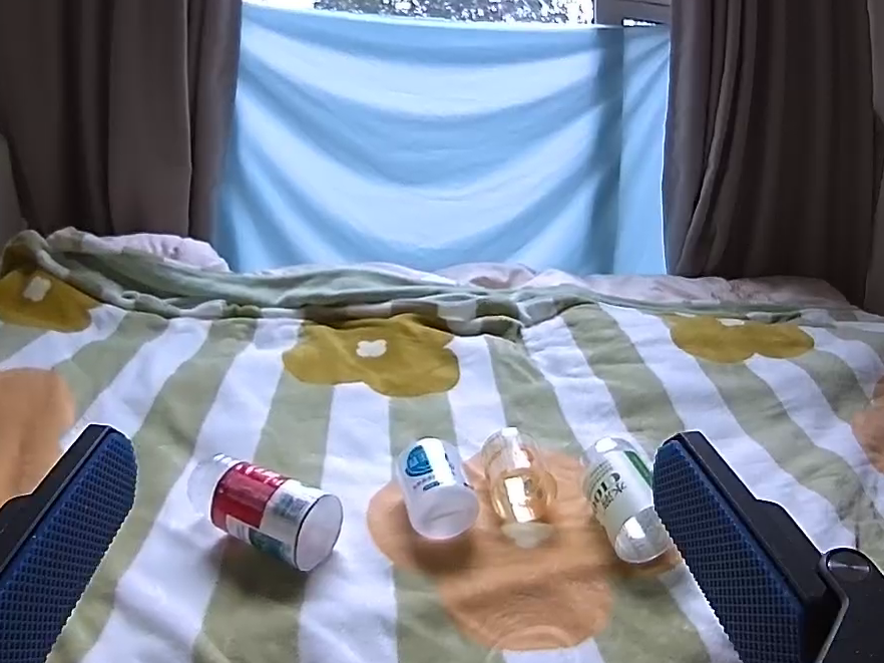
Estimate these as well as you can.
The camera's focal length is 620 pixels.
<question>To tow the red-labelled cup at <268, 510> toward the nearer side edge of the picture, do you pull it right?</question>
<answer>no</answer>
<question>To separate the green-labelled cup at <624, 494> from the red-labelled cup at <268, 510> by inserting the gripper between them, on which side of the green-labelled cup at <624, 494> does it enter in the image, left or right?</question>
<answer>left</answer>
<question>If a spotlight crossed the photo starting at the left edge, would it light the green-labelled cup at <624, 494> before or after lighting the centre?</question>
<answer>after</answer>
